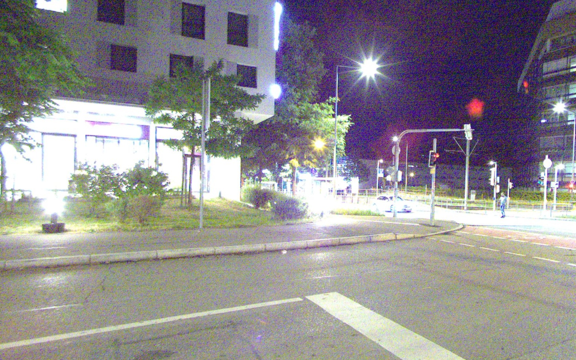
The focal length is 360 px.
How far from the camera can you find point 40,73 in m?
8.93

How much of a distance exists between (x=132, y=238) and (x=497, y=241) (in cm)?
931

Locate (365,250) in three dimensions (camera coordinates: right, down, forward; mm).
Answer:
(1706, 1492, 7879)

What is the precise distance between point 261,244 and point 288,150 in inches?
913

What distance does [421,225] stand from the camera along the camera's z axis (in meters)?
13.1

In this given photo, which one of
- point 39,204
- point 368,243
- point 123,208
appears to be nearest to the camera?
point 368,243

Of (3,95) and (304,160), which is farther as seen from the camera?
(304,160)

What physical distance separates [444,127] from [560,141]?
4335 cm

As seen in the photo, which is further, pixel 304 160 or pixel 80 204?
pixel 304 160

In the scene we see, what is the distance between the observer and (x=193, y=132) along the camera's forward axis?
13.3m

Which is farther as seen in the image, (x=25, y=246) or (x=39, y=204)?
(x=39, y=204)

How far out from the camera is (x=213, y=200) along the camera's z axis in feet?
54.8

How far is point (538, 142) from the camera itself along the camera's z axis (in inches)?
2211

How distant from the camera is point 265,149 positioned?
110 feet

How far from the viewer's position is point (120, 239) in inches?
301

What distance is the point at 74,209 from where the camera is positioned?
39.8ft

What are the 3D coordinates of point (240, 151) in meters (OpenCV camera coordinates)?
(-1.87, -1.09, 14.77)

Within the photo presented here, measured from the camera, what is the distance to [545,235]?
11184 millimetres

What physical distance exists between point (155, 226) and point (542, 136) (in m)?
64.4

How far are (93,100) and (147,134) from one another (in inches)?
146

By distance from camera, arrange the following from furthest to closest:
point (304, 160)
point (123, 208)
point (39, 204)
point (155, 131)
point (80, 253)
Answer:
point (304, 160), point (155, 131), point (39, 204), point (123, 208), point (80, 253)

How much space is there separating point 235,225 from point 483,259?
6.18 m

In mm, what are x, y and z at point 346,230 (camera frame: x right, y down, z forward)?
(1625, 1340, 9975)
